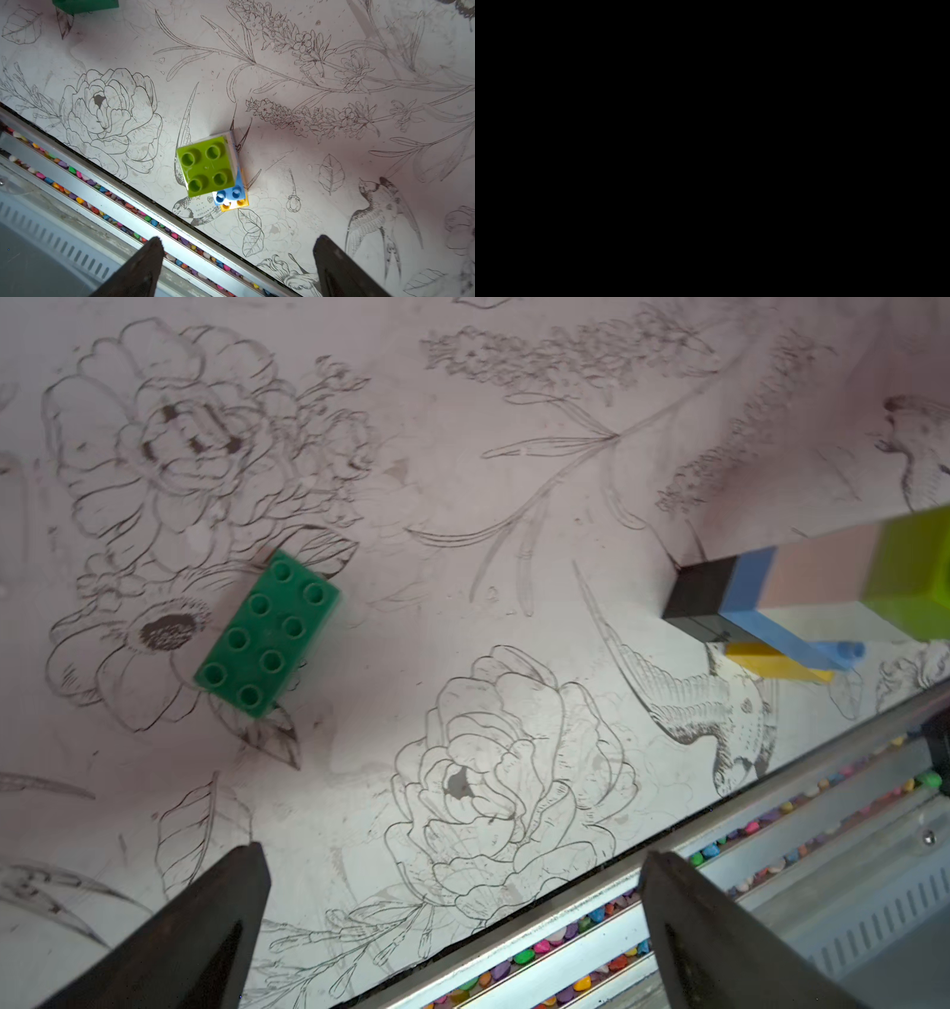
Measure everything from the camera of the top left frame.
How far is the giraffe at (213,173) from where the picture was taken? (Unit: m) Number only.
0.112
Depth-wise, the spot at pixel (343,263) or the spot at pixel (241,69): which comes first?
spot at pixel (343,263)
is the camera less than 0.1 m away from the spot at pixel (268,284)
No
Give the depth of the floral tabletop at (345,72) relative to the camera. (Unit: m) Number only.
0.212
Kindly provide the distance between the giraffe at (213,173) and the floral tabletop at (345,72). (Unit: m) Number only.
0.204
